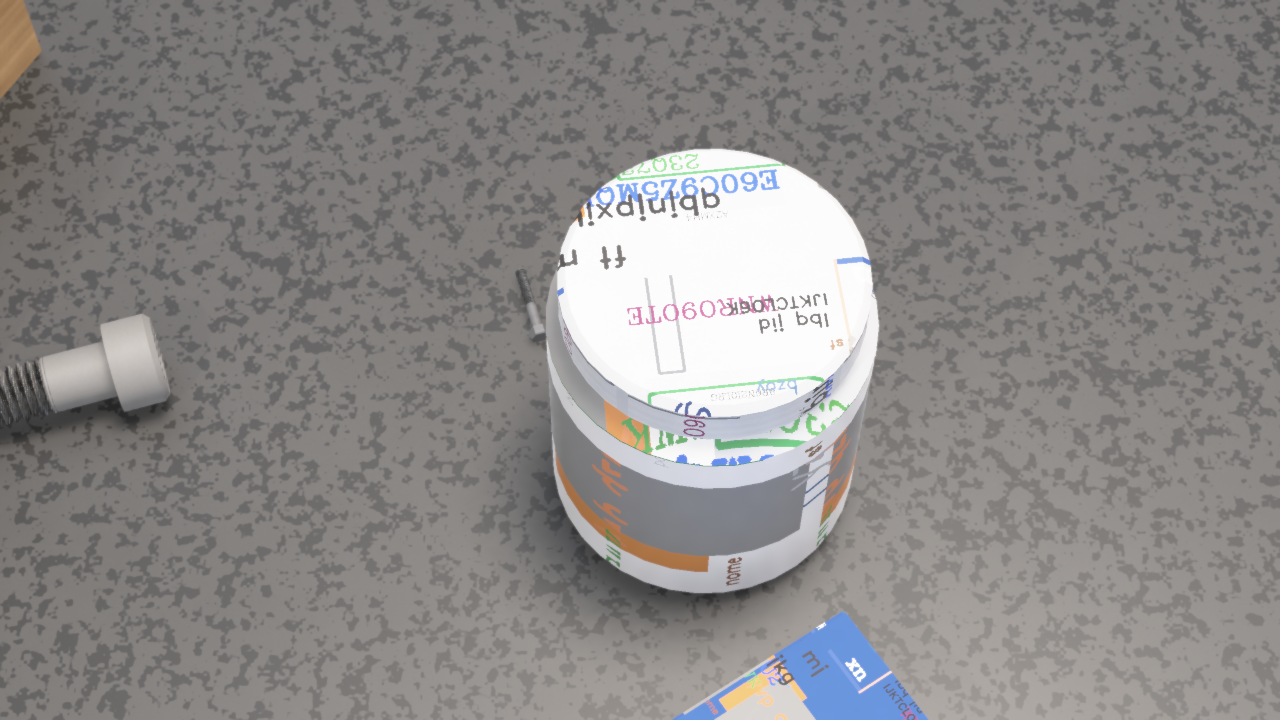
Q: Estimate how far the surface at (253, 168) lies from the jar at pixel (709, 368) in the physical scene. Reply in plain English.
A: They're about 20.5 cm apart.
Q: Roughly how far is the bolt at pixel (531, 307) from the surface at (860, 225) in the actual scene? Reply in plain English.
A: Around 10.0 cm, point to point.
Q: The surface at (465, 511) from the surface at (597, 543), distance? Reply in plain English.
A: Roughly 4.1 cm.
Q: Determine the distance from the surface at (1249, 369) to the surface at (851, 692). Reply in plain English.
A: I'd say 16.4 cm.
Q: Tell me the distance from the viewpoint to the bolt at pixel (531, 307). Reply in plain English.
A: I'd say 64.0 cm.
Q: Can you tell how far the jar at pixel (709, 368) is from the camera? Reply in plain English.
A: 52.1 cm.
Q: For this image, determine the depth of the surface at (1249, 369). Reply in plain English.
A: Looks like 63.6 cm.
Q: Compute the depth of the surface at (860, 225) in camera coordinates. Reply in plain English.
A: 65.9 cm or so.
